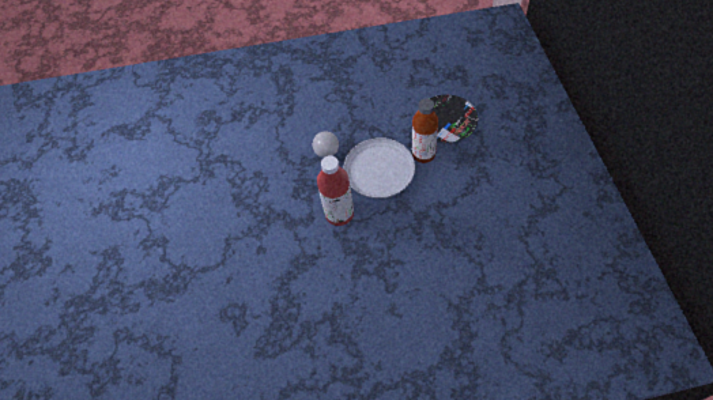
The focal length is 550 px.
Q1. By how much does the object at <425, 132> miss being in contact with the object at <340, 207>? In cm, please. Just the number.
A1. 17

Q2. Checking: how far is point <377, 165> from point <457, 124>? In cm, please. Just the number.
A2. 21

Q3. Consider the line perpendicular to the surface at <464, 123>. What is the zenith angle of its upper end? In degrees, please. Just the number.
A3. 2

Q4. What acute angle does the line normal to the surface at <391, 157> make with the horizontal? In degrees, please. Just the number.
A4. 89

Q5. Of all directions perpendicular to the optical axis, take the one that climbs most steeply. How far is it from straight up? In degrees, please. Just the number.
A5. 60

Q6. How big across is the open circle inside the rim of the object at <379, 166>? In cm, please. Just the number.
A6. 15

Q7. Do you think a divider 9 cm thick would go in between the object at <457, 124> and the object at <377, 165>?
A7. No

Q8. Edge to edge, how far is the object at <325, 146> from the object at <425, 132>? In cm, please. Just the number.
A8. 16

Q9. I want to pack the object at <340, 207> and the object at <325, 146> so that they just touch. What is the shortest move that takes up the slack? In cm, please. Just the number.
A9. 10

